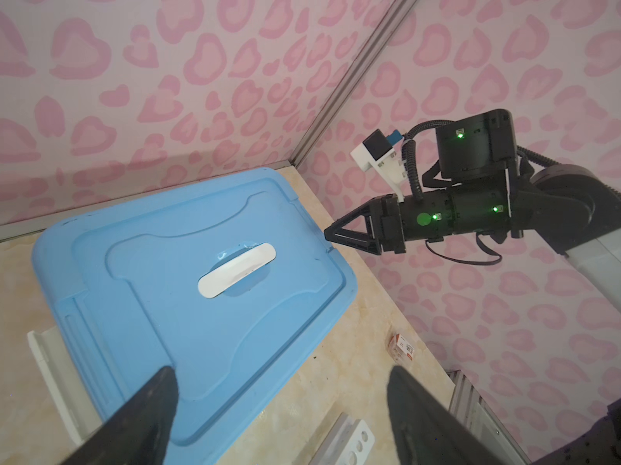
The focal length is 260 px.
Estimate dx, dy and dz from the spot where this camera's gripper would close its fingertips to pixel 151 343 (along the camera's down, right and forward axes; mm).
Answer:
(41, -127, 119)

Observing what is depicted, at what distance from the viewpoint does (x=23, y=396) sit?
0.256 metres

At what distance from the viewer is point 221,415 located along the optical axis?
8.52 inches

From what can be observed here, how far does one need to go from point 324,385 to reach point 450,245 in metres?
0.440

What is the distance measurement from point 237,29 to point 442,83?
44.6 cm

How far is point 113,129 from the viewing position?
34.5 centimetres

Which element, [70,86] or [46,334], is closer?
[46,334]

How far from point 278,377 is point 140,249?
0.186m

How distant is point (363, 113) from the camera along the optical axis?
0.698 meters

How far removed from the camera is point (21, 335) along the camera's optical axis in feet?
0.907

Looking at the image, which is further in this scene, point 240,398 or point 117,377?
point 240,398

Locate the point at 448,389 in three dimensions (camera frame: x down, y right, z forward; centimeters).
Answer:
(36.4, 33.7, 69.3)

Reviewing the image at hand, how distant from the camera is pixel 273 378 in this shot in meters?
0.259

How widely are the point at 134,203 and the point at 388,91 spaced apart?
2.016ft

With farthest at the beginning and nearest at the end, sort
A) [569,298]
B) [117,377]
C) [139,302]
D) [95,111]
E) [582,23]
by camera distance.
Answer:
[569,298], [582,23], [95,111], [139,302], [117,377]

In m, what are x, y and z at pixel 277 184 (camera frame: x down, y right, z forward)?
(-0.073, -0.056, 0.416)

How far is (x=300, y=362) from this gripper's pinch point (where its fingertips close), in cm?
21.2

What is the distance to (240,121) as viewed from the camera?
52.3 cm

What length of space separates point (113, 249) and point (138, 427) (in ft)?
0.726

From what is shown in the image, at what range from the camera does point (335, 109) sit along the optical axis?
713mm

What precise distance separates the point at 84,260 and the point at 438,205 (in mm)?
379

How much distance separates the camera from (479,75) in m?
0.559

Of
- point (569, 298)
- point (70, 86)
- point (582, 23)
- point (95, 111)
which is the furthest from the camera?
point (569, 298)

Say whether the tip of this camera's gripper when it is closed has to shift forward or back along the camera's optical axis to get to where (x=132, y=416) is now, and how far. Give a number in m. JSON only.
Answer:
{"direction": "back", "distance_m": 0.029}

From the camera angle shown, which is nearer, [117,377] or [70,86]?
[117,377]

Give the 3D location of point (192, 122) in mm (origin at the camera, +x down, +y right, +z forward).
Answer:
(-182, -211, 438)

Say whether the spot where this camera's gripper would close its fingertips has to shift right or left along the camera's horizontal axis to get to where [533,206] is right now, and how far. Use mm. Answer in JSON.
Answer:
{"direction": "right", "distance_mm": 225}
